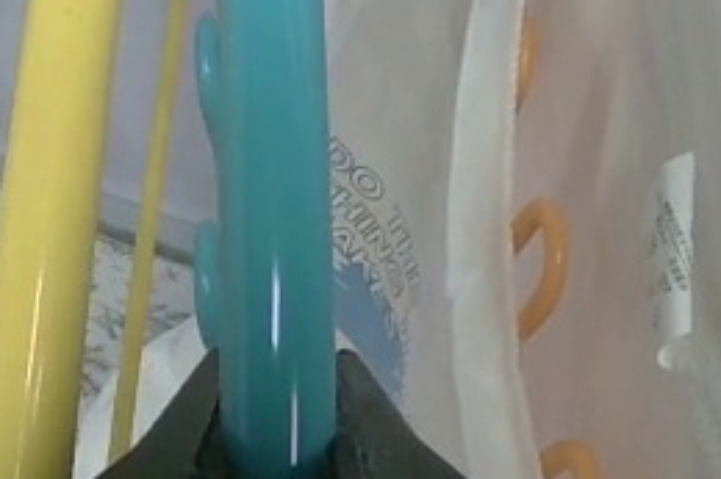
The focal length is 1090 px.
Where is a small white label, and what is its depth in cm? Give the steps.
Location: (672, 220)
Edge pixels: (669, 366), (673, 159)
Span in pixels = sqrt((673 - 669)^2 + (366 - 159)^2) = 207 px
True span ≈ 3.1 cm
Depth = focal length * true span / span in pixels = 1090 * 3.1 / 207 = 16.3 cm
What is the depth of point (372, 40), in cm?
31.0
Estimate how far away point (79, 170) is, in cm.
12.3
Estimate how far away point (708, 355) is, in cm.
15.1
